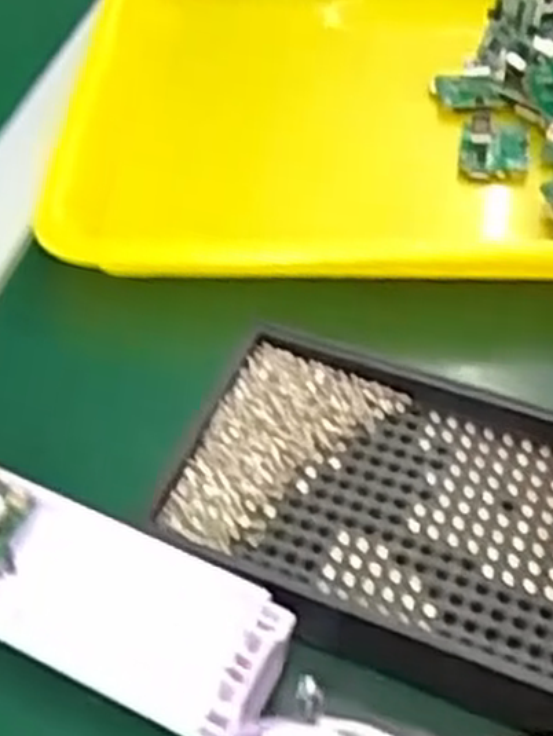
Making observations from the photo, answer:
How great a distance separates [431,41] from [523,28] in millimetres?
66

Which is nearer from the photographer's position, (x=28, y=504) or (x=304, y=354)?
(x=28, y=504)

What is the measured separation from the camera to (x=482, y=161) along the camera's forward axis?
45.6 centimetres

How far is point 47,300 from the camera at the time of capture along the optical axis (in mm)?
410

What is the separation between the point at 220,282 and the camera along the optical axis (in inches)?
16.50

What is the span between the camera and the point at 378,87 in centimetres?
58.4

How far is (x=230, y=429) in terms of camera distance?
13.80 inches

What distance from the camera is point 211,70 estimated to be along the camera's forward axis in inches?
22.69

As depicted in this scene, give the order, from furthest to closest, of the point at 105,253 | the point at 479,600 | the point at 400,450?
the point at 105,253 → the point at 400,450 → the point at 479,600

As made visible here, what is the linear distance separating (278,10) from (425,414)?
0.949ft

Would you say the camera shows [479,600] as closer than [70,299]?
Yes

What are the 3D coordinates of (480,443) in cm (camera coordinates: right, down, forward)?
(6.4, 2.3, 35.2)

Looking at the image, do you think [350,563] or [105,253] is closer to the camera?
[350,563]

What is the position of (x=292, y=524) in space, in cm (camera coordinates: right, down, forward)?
(0.4, 4.5, 33.4)

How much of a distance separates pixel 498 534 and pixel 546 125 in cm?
21.0

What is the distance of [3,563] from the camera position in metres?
0.317

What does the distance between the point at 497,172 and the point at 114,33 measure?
0.228 meters

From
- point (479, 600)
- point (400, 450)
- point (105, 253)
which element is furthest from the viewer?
point (105, 253)

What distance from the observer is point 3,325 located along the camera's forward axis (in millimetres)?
408

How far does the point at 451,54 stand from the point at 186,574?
0.364 m

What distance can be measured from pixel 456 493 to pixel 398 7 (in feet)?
1.028

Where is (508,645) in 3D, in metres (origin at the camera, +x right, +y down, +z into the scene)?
(0.062, 0.073, 0.309)

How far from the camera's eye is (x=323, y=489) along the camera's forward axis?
0.342 metres
